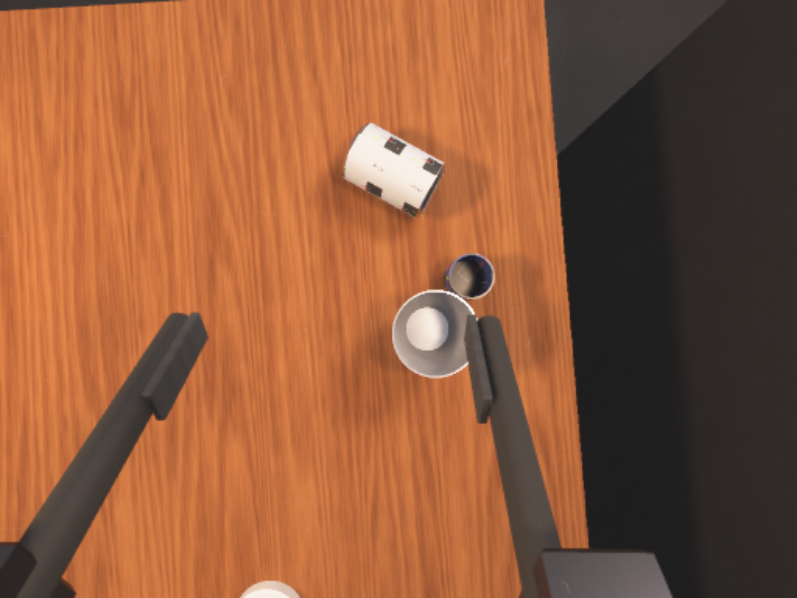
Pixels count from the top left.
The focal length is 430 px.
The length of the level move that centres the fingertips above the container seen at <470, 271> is 12.0 centimetres.
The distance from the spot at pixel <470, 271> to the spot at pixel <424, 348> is 11.7 centimetres.
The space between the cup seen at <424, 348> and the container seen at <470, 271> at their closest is 0.9 centimetres.
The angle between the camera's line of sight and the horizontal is 88°.
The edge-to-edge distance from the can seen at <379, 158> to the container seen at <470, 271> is 6.9 centimetres.
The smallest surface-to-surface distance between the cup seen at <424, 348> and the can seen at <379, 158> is 9.8 centimetres.
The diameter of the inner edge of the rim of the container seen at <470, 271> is 4.9 centimetres.
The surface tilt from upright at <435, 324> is 90°.
